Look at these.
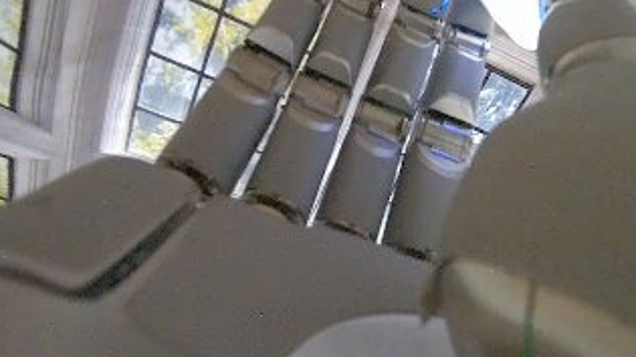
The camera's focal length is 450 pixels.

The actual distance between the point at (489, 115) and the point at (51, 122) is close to 492 mm.
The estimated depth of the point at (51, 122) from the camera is 532 mm.
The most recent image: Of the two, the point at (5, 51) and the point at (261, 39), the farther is the point at (5, 51).
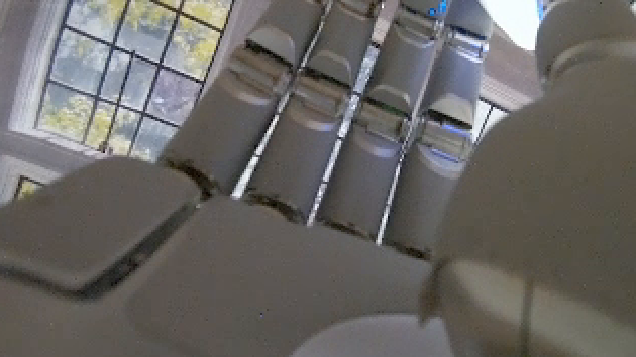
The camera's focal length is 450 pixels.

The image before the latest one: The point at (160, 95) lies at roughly 503 mm from the camera.
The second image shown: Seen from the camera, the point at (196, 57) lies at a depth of 578 mm.
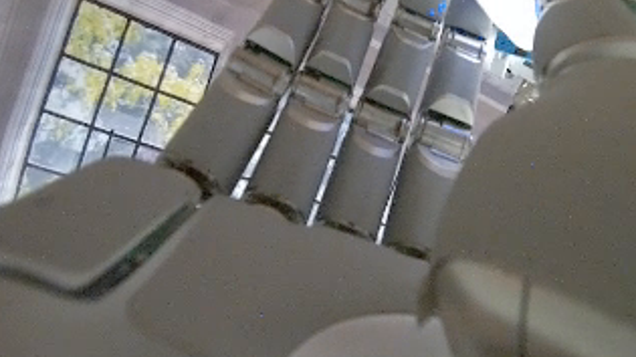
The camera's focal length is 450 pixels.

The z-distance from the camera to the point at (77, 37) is 556 mm.
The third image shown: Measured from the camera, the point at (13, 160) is 588 mm away.
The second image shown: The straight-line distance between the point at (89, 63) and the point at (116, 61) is 29 mm.
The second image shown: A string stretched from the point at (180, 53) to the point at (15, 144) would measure 230 mm.
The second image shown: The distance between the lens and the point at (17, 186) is 634 mm.
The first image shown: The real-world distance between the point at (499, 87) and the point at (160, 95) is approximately 374 mm.
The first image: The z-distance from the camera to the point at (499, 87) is 479 mm.
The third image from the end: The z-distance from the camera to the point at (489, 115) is 496 mm.
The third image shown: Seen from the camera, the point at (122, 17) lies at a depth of 556 mm.
